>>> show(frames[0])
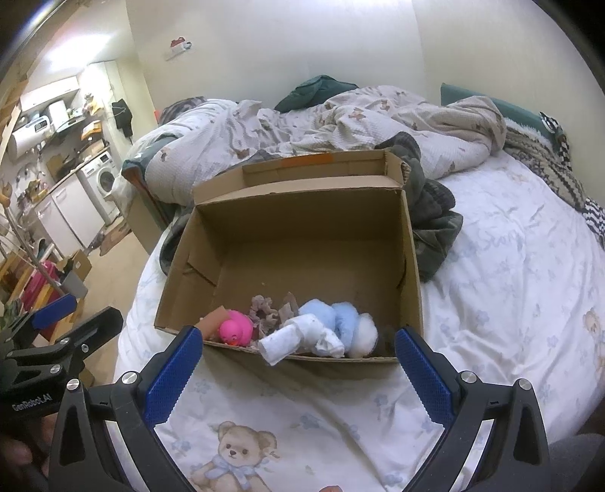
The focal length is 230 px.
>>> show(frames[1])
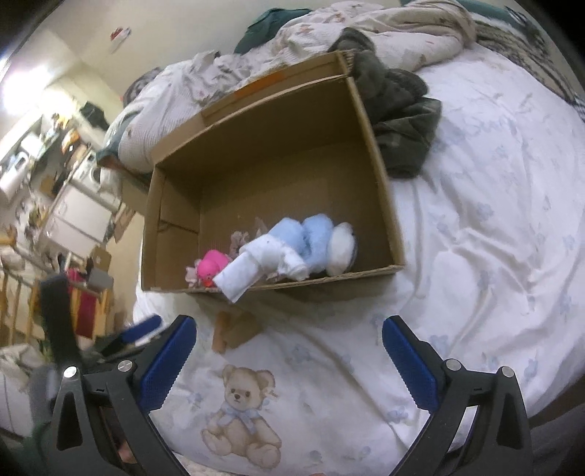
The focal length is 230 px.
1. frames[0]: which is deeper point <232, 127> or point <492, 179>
Point <232, 127>
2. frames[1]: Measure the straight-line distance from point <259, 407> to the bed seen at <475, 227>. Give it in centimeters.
30.7 cm
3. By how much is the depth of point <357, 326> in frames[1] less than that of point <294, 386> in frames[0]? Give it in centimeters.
3.9 cm
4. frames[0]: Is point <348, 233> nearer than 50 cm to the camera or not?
Yes
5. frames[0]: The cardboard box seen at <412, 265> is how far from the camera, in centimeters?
20.3 cm
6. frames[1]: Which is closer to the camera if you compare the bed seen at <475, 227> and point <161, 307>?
The bed seen at <475, 227>
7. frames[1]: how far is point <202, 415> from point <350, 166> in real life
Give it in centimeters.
36.8 cm
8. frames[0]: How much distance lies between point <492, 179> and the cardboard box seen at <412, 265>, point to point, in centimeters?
58.5 cm
